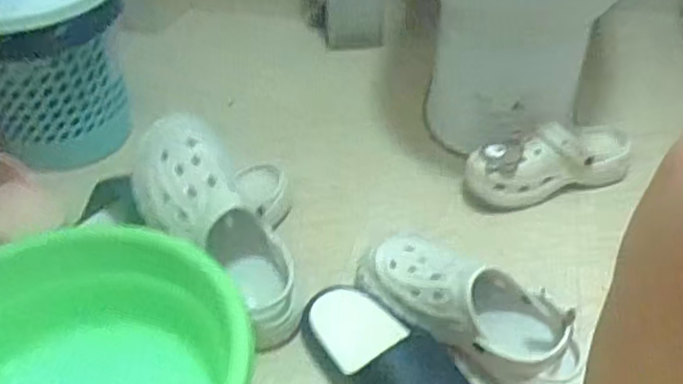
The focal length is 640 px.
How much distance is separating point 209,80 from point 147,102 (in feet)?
0.534

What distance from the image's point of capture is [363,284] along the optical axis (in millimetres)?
763

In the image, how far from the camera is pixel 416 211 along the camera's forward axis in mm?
933

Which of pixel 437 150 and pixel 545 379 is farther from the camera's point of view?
pixel 437 150

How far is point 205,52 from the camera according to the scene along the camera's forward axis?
125.2 cm

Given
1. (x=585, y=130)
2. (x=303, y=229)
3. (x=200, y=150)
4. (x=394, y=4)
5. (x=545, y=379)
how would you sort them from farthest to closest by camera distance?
(x=394, y=4), (x=585, y=130), (x=303, y=229), (x=200, y=150), (x=545, y=379)

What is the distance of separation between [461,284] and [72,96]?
0.616 meters

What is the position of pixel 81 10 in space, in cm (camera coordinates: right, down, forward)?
(-34.4, -24.0, 85.2)

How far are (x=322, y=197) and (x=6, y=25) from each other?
47.6cm

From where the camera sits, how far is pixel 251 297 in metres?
0.787

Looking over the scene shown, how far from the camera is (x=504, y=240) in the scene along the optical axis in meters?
0.865

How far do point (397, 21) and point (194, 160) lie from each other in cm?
65.9

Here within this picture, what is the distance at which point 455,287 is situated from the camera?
701 mm

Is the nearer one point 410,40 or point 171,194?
point 171,194

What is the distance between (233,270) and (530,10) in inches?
29.45

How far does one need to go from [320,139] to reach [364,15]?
0.359 m

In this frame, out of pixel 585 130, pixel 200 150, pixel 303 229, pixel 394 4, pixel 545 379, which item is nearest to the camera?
pixel 545 379

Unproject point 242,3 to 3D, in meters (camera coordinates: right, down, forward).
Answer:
(-0.203, -0.387, 1.317)

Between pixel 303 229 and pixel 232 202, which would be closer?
pixel 232 202

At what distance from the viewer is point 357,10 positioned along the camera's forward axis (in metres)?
1.249

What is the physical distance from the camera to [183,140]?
0.739 metres

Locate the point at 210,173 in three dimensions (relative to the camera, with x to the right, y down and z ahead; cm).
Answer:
(-14.7, -2.1, 72.4)

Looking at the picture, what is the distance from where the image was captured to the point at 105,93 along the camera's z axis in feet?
3.201
